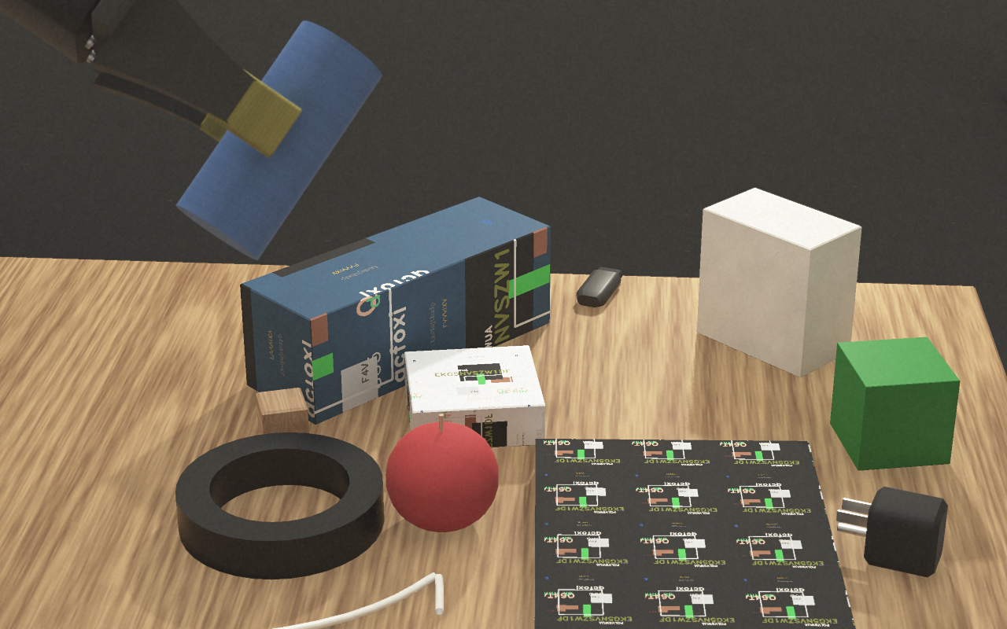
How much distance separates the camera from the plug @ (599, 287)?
About 128.2 cm.
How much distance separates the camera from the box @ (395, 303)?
About 114.8 cm.
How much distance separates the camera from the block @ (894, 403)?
About 107.1 cm.
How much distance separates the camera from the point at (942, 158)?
About 396.3 cm.
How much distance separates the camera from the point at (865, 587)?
About 98.4 cm.
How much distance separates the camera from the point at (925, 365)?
About 108.6 cm.
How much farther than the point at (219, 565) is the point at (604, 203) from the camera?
Just about 275.3 cm.
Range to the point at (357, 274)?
It's about 115.9 cm away.
